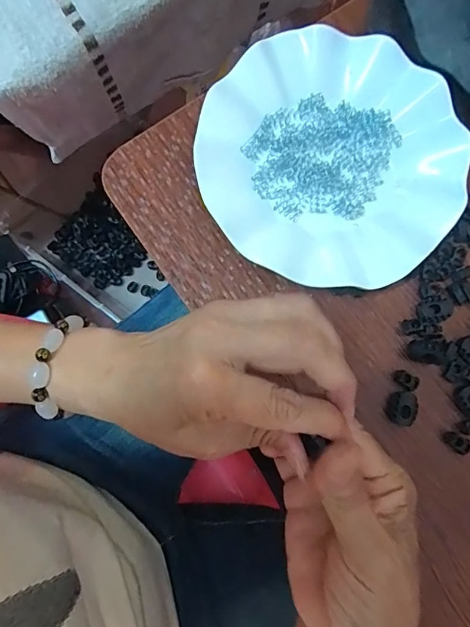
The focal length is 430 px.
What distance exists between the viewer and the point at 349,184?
1.009 ft

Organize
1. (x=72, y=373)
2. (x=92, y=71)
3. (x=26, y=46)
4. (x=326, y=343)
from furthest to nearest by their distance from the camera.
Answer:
(x=92, y=71) → (x=26, y=46) → (x=72, y=373) → (x=326, y=343)

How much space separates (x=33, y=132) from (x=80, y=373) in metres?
0.303

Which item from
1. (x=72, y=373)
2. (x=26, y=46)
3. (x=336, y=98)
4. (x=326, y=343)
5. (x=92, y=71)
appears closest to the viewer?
(x=326, y=343)

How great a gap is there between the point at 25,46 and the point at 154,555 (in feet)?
1.448

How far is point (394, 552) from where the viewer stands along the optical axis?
0.634 ft

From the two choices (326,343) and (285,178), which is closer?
(326,343)

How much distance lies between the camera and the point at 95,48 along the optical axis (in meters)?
0.362

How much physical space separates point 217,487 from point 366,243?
1.110ft

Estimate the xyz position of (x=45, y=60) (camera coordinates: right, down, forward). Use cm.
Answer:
(-15.8, -21.1, 34.8)

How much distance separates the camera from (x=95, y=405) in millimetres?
227

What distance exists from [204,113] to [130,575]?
346 millimetres

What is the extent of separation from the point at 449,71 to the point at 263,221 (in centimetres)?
16.4

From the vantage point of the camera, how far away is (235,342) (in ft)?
0.617

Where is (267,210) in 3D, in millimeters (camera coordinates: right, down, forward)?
(23, -74, 303)

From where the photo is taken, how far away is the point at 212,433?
8.19 inches

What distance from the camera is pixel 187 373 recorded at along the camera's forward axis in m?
0.182

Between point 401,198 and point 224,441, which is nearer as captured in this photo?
point 224,441

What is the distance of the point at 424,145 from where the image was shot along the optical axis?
0.996ft

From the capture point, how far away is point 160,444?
215 millimetres

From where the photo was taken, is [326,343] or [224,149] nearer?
[326,343]

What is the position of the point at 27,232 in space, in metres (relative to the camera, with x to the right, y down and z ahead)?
(-0.393, -0.153, 0.800)

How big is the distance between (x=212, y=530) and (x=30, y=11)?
50.2 centimetres
